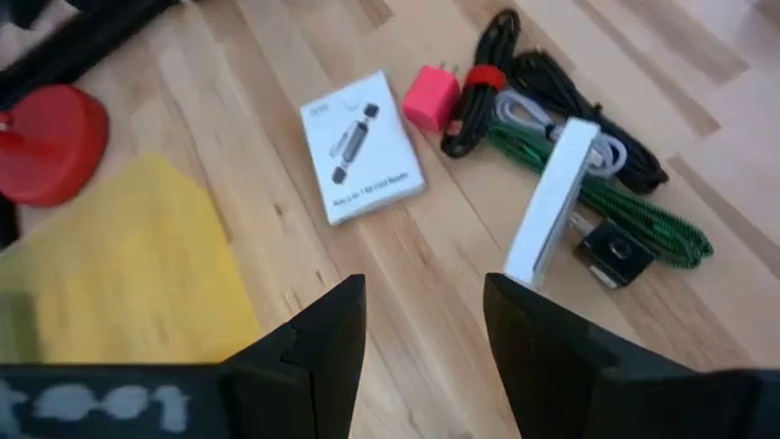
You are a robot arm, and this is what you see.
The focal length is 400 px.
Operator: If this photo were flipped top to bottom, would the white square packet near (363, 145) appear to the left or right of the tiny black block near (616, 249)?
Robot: left
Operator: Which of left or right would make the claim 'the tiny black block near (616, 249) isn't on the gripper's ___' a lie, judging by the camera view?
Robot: right
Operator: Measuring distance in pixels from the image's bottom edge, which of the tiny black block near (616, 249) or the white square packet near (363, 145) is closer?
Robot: the tiny black block
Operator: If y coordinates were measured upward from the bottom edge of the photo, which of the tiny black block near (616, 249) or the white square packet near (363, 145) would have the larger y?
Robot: the white square packet
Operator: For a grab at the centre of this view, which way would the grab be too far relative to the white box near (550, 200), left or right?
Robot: left
